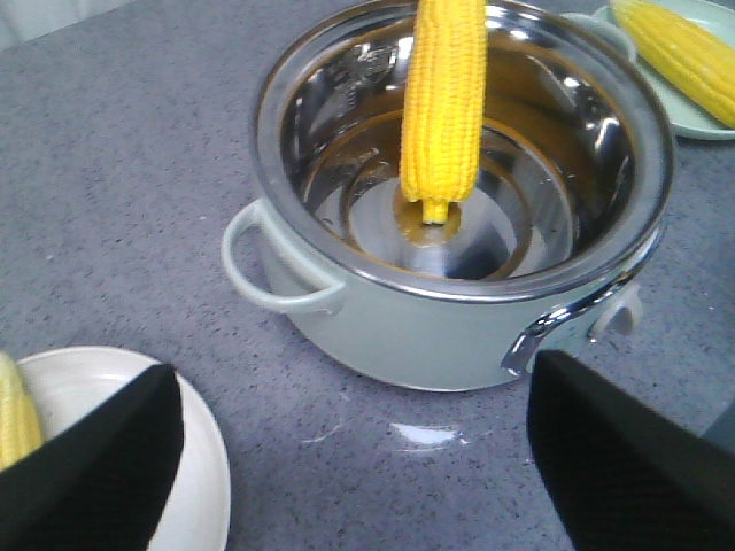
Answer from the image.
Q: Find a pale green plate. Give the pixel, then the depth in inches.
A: (689, 121), 20.3 inches
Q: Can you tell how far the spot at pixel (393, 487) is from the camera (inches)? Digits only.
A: 13.6
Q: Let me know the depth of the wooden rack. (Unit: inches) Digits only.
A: not in the image
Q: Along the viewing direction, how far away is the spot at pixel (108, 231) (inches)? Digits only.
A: 17.5
